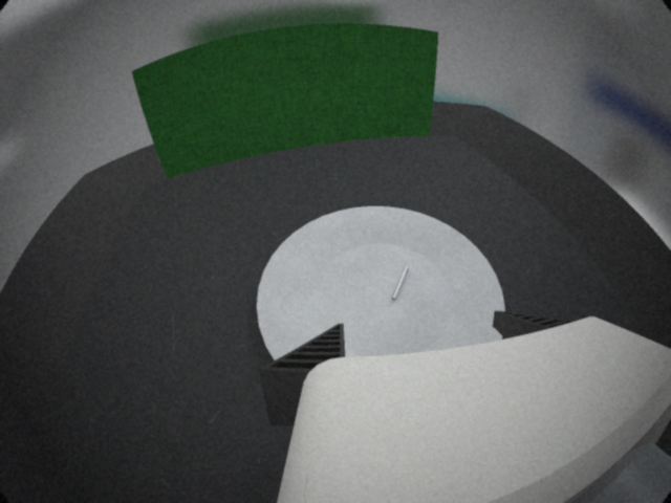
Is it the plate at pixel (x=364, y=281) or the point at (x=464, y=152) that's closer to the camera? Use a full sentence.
The plate at pixel (x=364, y=281) and the point at (x=464, y=152) differ in depth, and the closer of them is the plate at pixel (x=364, y=281).

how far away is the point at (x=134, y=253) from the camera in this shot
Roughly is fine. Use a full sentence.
The estimated depth of the point at (x=134, y=253) from the camera is 30 cm.

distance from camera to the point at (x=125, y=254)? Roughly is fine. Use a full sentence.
The z-distance from the camera to the point at (x=125, y=254) is 30 cm.

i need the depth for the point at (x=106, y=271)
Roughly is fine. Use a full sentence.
In this image, the depth of the point at (x=106, y=271) is roughly 27 cm.

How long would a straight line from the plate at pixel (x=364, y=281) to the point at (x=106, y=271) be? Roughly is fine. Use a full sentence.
The estimated distance from the point at (x=106, y=271) to the plate at pixel (x=364, y=281) is 37 cm.

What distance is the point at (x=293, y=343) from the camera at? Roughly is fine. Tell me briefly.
The depth of the point at (x=293, y=343) is 19 cm.

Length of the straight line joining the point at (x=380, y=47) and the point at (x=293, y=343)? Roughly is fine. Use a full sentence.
The vector from the point at (x=380, y=47) to the point at (x=293, y=343) has a length of 64 cm.

